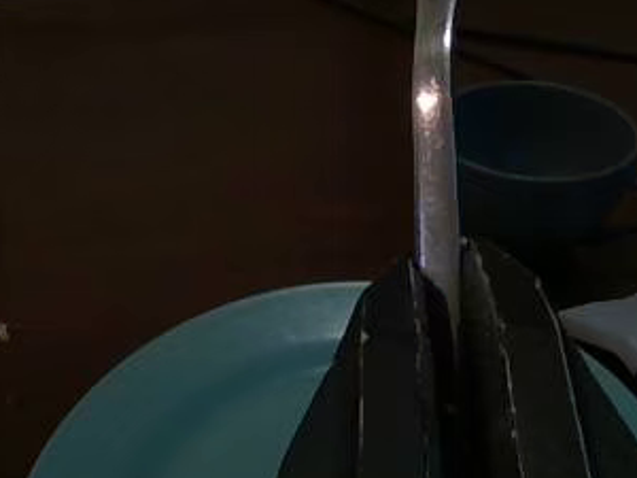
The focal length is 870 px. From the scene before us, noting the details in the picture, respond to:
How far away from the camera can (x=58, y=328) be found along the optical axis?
1.207ft

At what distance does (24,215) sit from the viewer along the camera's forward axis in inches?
17.28

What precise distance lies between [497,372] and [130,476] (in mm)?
238

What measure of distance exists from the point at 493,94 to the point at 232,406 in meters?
0.194

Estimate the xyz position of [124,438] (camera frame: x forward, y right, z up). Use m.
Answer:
(0.303, -0.066, -0.067)

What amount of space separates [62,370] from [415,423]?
0.297 m

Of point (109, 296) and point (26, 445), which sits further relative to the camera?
point (109, 296)

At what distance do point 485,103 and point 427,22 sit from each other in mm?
292

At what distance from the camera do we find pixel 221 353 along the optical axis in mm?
334

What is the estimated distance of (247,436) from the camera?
313mm

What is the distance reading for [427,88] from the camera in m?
0.125

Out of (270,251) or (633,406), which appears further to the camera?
(270,251)

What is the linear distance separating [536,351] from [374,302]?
19mm

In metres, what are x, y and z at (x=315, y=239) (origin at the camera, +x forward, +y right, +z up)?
(0.414, -0.002, 0.000)

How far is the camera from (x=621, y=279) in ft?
1.270

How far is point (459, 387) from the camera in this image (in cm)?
9.1

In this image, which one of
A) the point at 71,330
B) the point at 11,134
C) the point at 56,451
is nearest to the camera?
the point at 56,451

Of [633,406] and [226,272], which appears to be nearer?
[633,406]

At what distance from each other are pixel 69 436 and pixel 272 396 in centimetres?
7.2

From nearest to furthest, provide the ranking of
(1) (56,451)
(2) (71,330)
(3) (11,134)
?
1. (1) (56,451)
2. (2) (71,330)
3. (3) (11,134)

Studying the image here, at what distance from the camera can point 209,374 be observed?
1.075ft

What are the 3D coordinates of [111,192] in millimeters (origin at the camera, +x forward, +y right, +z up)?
(454, -107, 24)

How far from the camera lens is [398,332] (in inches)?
3.35
